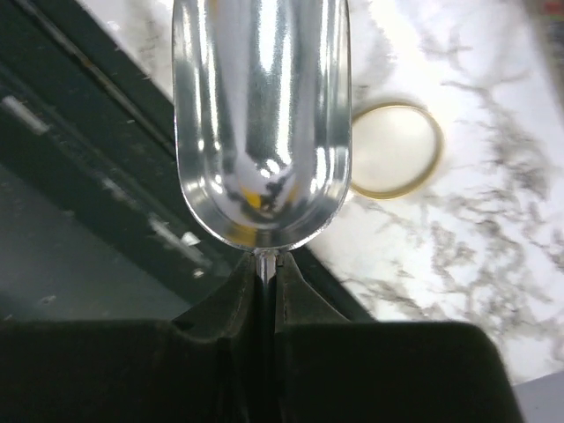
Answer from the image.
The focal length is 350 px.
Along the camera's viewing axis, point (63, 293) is 398 millimetres out.
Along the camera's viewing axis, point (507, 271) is 366 millimetres out.
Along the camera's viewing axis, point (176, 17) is 107 millimetres out.
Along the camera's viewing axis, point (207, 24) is 105 millimetres out.
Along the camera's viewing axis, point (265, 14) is 102 millimetres out.
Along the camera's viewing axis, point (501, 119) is 276 millimetres out.
